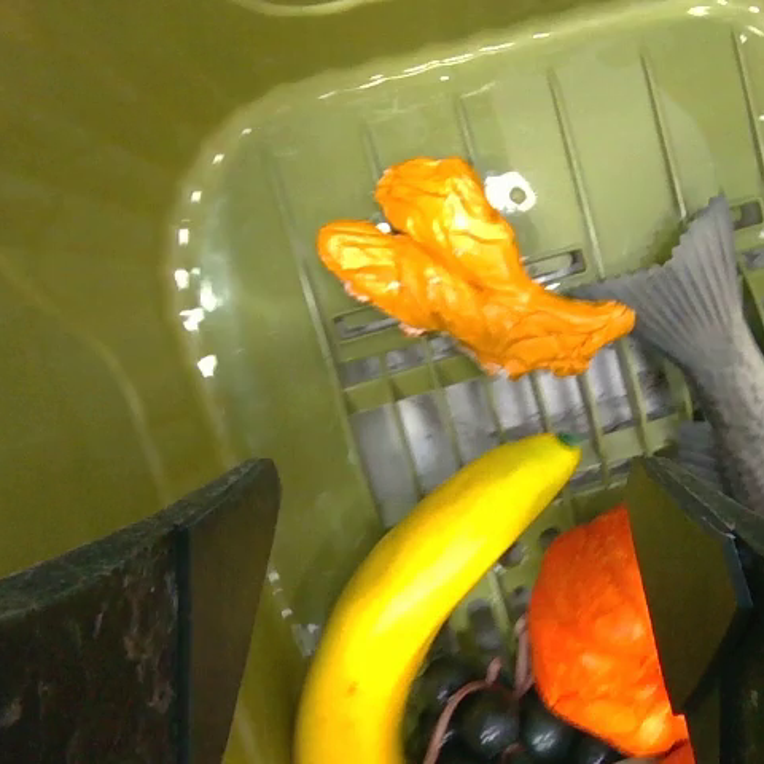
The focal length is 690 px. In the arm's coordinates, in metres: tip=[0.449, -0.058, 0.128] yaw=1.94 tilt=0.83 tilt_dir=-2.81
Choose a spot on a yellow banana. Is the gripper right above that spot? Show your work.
Yellow banana: pixel (436, 553)
Spot straight below the gripper: (450, 429)
Gap right in the picture: about -0.005 m
Gap up in the picture: about -0.031 m
Picture right, in the arm's axes = (cos(yaw), sin(yaw)) = (cos(1.94), sin(1.94)) = (-0.361, 0.933)
Picture up, in the arm's axes = (-sin(yaw), cos(yaw)) = (-0.933, -0.361)
Move = gap right * picture right + gap up * picture up = -0.005 * (-0.361, 0.933) + (-0.031) * (-0.933, -0.361) = (0.031, 0.007) m
New position = tip + move = (0.449, -0.058) + (0.031, 0.007) = (0.480, -0.051) m
Distance to move = sqrt(0.031^2 + 0.007^2) = 0.032 m
Lined up (within 0.02 m)? 0.032 >= 0.02, so no
